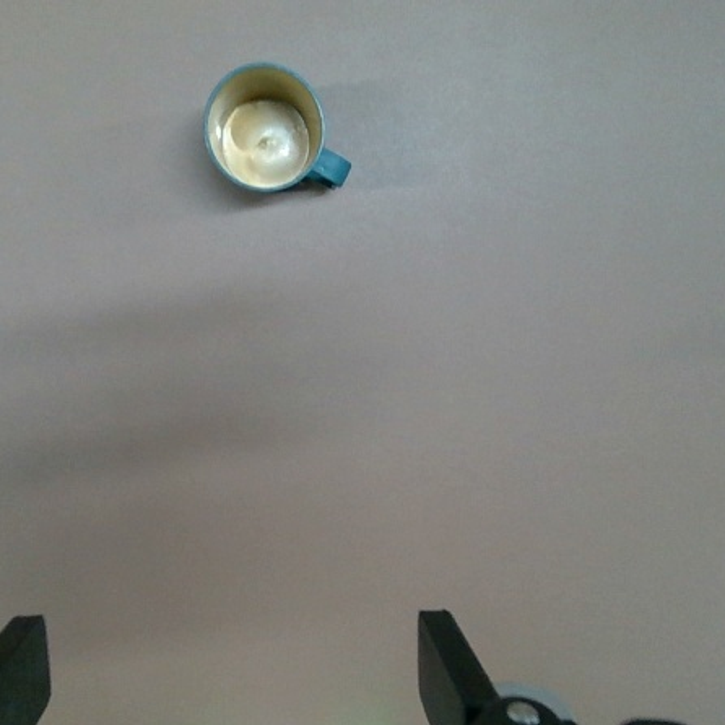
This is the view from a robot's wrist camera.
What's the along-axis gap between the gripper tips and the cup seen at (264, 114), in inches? 14.8 in.
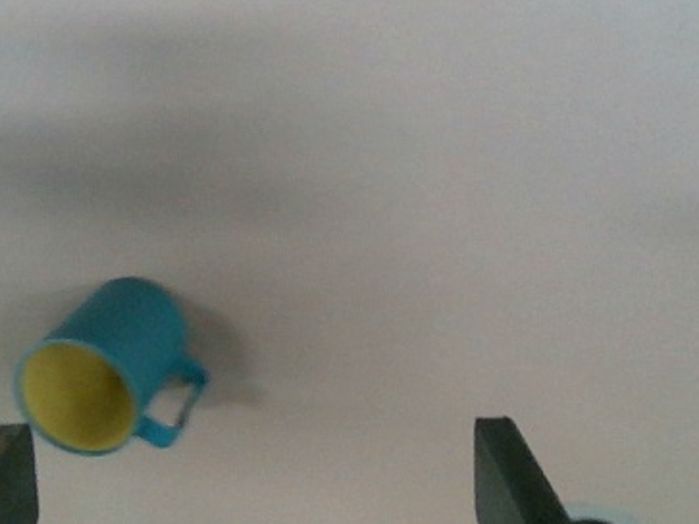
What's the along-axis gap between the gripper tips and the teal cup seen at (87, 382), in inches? 12.9 in.
